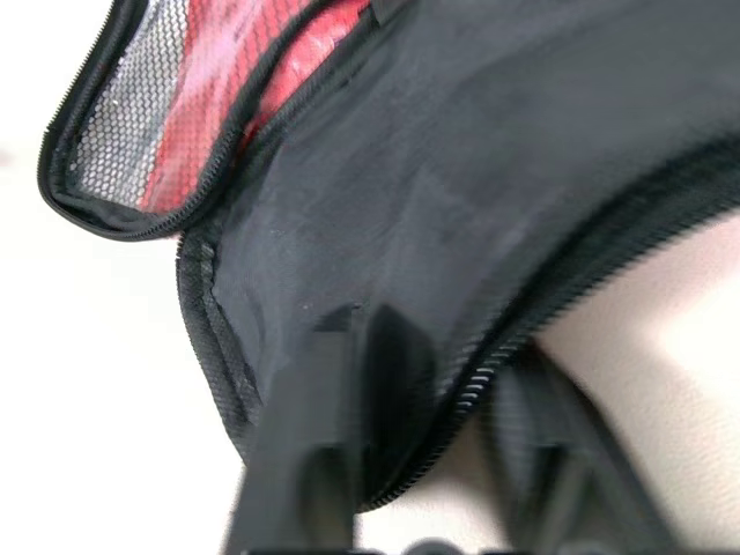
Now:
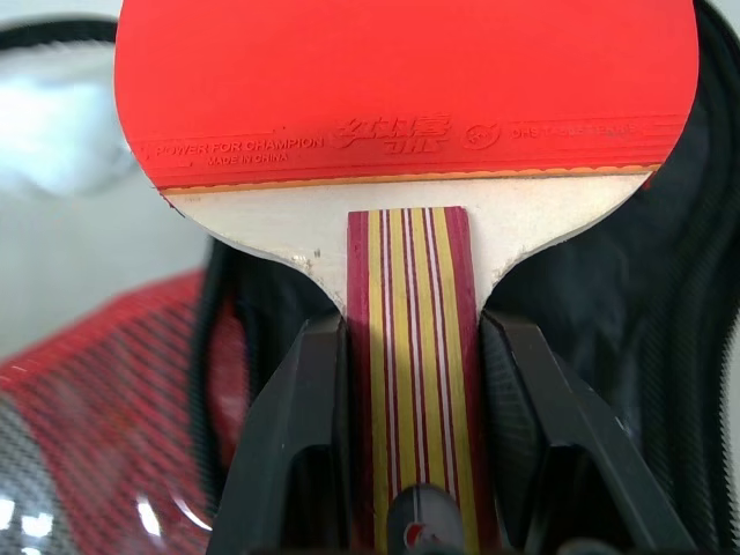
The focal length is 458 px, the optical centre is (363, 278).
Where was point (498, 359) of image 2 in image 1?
on the gripper
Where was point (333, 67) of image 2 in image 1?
out of view
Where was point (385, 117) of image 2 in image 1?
out of view
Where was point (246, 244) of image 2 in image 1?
out of view
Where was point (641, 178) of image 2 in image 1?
out of view
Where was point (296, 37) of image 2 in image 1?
out of view
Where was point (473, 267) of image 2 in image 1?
out of view
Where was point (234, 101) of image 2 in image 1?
out of view
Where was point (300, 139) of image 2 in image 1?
out of view
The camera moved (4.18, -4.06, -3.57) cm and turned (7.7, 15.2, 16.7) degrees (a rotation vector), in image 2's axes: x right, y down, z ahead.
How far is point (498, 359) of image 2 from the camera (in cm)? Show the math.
In image 1: it moves with the camera, so can't triangulate
Estimated depth: about 7.3 cm
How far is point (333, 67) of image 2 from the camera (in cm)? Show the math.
In image 1: out of view, so can't triangulate
Estimated depth: about 10.8 cm
